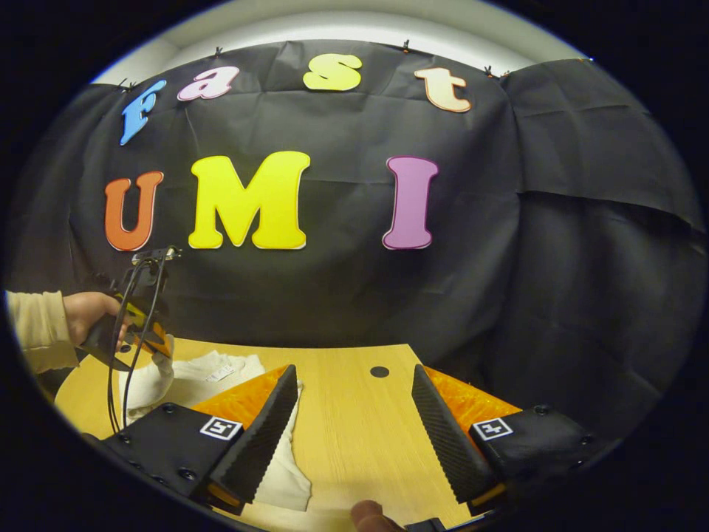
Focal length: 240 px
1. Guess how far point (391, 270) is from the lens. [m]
approximately 0.746 meters
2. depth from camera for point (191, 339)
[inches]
approximately 26.1 inches
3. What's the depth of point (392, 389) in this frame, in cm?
approximately 55.5 centimeters
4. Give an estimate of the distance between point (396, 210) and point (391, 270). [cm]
approximately 21.7 centimeters
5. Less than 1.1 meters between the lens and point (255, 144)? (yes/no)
yes
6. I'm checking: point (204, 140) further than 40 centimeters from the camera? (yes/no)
yes
